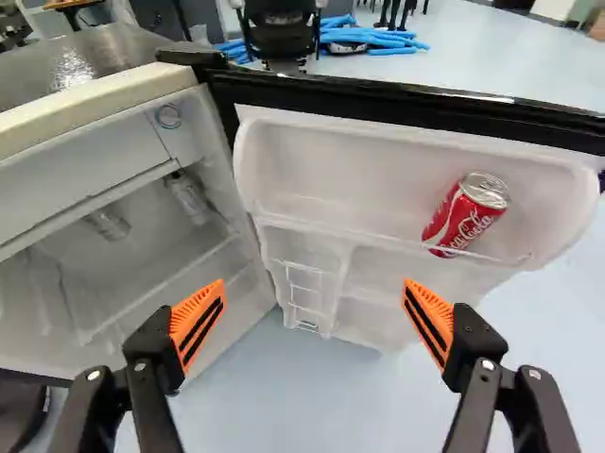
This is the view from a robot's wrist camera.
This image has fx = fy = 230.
At what distance from the camera does pixel <72, 21> appear?
66.3 inches.
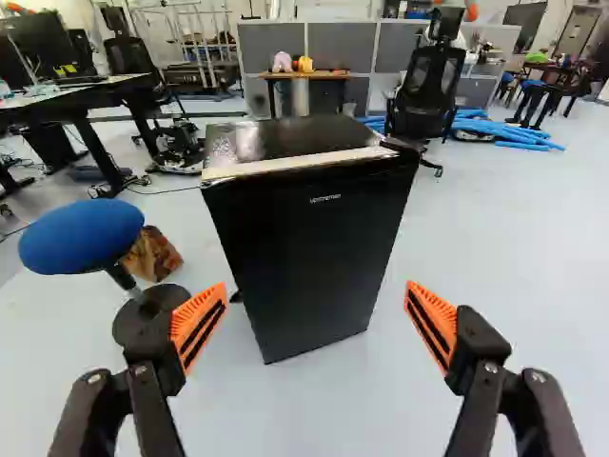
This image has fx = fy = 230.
At what distance from the camera does pixel <442, 228> appear?
61.5 inches.
